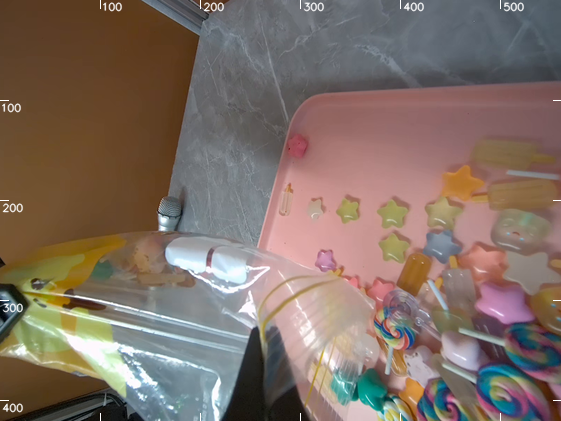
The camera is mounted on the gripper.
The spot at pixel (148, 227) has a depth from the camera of 24.4 in.
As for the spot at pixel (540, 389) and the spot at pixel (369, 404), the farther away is the spot at pixel (369, 404).
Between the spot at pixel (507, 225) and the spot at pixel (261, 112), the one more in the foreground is the spot at pixel (507, 225).
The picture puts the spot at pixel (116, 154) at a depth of 20.6 in.
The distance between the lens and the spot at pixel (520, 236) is 5.7 in.
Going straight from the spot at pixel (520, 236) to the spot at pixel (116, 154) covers 25.9 in.
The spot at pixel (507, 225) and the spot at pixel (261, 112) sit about 11.3 in from each other.
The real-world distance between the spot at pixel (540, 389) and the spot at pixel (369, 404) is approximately 3.8 in.
